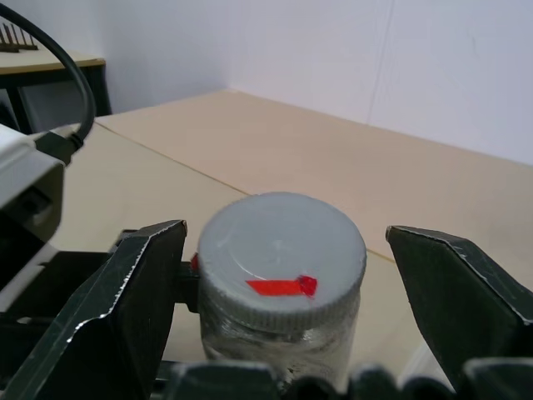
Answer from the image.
Query: Verify: width of the lid seen at column 281, row 251 > 3 inches? Answer yes or no.
Result: No
